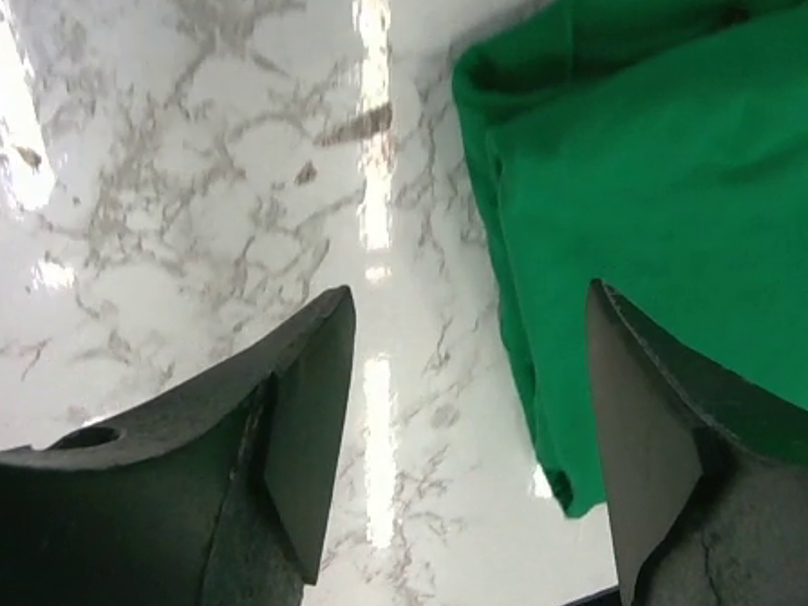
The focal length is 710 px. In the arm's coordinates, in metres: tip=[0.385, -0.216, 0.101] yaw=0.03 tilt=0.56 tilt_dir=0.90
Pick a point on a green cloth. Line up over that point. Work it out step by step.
Green cloth: at (727, 143)
Going straight down, the gripper lands at: (362, 154)
Offset right in the image ≈ 0.116 m
Offset up in the image ≈ -0.001 m
Image right, in the arm's axes = (cos(yaw), sin(yaw)) = (cos(0.03), sin(0.03)) = (1.000, 0.030)
Image up, in the arm's axes = (-sin(yaw), cos(yaw)) = (-0.030, 1.000)
Move = offset right * image right + offset up * image up = 0.116 * (1.000, 0.030) + (-0.001) * (-0.030, 1.000) = (0.116, 0.002) m
Target = tip + move = (0.385, -0.216) + (0.116, 0.002) = (0.501, -0.214) m
Distance to move = sqrt(0.116^2 + 0.002^2) = 0.116 m
Lined up before the move (within 0.02 m)? 0.116 >= 0.02, so no
